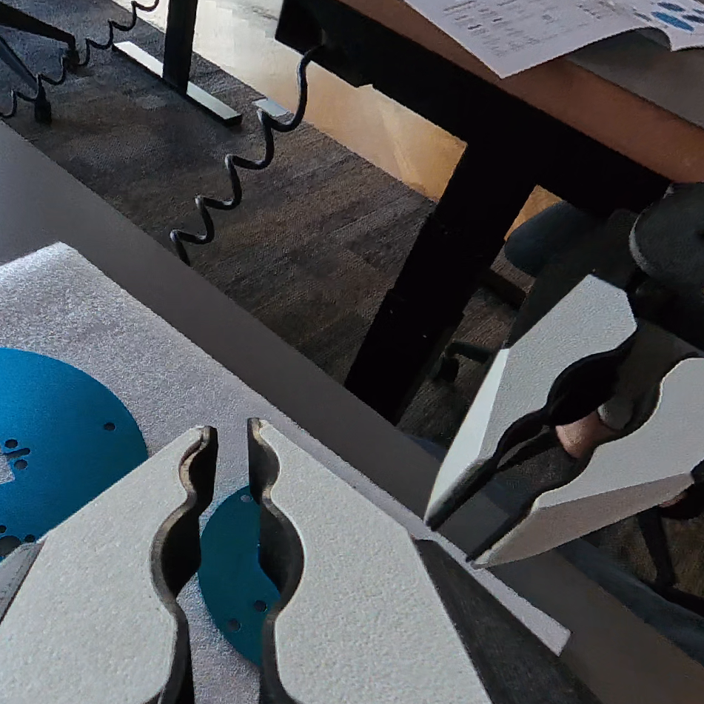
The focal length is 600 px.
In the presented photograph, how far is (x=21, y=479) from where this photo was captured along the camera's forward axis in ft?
0.604

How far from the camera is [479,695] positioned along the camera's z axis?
68mm

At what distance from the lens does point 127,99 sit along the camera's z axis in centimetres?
201.2

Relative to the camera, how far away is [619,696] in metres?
0.207

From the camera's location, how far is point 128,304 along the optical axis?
0.272 meters

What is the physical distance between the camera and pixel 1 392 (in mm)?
209

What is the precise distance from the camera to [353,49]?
1.993 feet
